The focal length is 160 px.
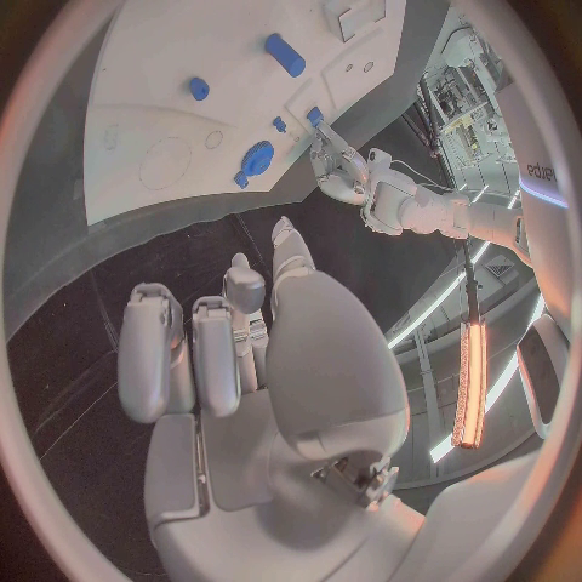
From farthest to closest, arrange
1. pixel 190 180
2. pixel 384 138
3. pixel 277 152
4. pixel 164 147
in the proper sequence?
pixel 384 138 > pixel 277 152 > pixel 190 180 > pixel 164 147

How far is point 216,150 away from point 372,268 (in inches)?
38.00

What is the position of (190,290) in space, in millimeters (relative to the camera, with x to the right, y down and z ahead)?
(-444, 2, 696)

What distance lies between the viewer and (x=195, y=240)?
75.8cm

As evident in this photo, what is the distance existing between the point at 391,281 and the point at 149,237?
115.3 centimetres

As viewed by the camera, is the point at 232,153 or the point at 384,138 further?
the point at 384,138

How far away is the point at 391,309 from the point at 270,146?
111.0 cm

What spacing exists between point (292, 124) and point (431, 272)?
46.98 inches

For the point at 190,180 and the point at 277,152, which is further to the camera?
the point at 277,152

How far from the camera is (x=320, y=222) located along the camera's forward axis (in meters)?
0.880

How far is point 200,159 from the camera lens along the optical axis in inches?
6.82

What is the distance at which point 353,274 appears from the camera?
0.940 metres

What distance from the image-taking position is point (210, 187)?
9.34 inches

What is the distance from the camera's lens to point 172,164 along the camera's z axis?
14.5 centimetres

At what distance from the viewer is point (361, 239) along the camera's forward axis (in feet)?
2.855

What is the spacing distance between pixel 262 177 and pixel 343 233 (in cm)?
66.9

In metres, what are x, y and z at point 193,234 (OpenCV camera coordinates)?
(-0.478, -0.230, 0.753)

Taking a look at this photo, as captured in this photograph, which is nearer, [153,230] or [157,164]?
[157,164]

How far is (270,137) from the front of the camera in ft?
0.748

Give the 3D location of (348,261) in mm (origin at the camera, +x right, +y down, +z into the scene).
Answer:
(375, -136, 920)

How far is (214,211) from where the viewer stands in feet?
1.019

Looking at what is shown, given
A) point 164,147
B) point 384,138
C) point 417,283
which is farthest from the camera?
point 417,283

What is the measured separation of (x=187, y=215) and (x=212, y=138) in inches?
5.29
